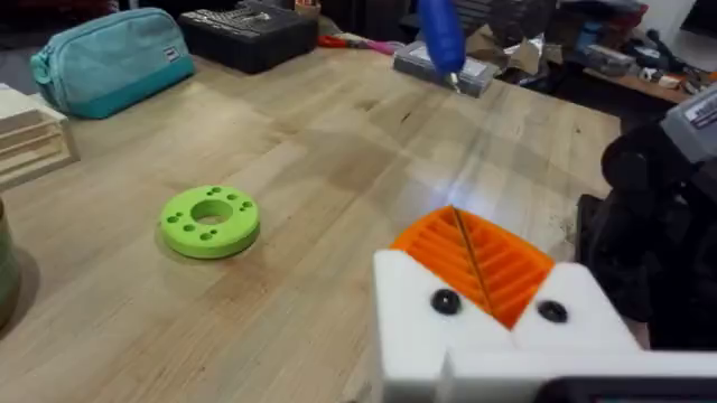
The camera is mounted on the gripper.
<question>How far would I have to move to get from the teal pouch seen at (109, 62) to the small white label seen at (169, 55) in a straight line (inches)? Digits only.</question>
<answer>4.3</answer>
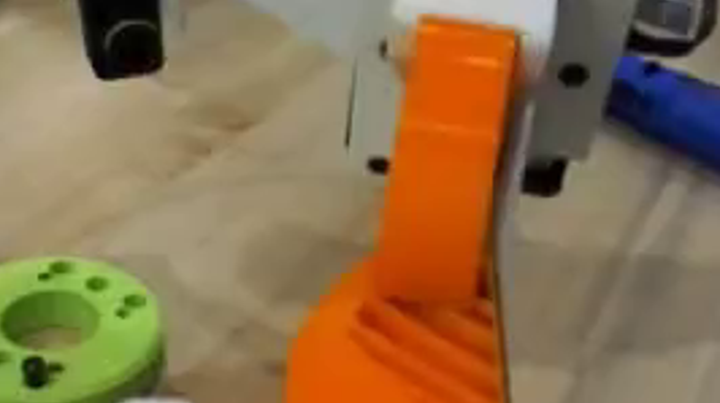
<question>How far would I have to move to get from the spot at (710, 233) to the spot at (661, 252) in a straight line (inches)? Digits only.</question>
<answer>1.7</answer>
